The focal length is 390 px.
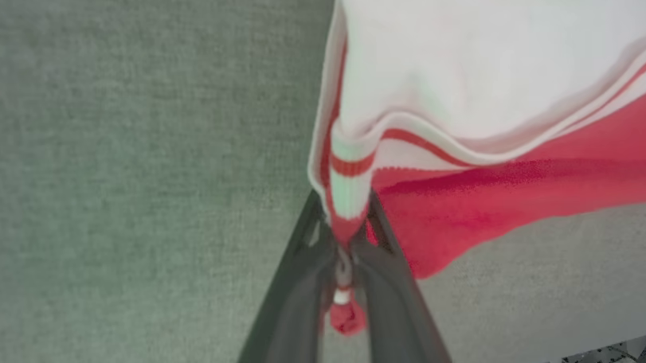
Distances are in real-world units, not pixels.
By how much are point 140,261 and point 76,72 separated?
0.186ft

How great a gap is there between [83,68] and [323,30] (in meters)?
0.060

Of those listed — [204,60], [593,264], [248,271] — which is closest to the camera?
[204,60]

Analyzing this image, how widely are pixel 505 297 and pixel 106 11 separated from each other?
18.7 centimetres

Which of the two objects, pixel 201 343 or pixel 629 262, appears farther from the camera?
pixel 629 262

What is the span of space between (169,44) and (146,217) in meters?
0.049

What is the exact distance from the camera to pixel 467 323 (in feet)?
0.606

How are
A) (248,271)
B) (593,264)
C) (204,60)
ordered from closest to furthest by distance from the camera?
(204,60) < (248,271) < (593,264)

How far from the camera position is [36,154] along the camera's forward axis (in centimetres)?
10.1

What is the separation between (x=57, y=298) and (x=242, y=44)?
0.091 m

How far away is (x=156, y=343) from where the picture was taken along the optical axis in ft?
0.452

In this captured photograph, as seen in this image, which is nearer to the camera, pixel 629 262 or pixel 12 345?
pixel 12 345

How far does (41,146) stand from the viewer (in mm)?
100

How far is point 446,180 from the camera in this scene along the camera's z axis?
0.403 ft

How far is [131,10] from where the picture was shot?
91mm

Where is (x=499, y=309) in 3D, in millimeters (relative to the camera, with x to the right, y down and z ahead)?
(82, 59, 185)

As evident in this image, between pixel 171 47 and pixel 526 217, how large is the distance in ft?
0.454

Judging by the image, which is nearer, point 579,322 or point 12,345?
point 12,345

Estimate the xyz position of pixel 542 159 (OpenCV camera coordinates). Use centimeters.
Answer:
(7.8, -0.8, 13.5)

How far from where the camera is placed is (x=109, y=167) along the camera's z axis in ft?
0.349

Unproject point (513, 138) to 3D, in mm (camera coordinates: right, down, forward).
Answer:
(61, -14, 122)

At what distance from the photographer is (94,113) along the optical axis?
0.326ft

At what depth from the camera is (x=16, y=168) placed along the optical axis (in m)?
0.102
